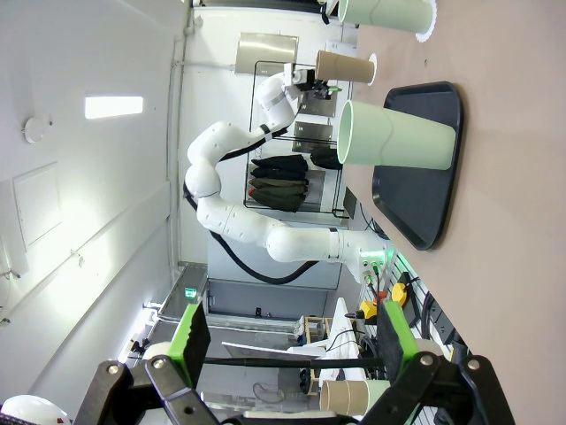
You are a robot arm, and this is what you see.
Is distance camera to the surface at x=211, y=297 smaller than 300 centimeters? no
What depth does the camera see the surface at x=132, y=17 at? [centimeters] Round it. Roughly 258 centimeters from the viewpoint.
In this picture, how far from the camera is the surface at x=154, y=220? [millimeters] Estimated at 4001 millimeters.
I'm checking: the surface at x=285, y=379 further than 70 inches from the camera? yes
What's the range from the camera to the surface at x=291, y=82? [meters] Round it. The surface at x=291, y=82 sits about 0.98 meters away.
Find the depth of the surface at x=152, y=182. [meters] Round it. Looks like 3.88 meters.
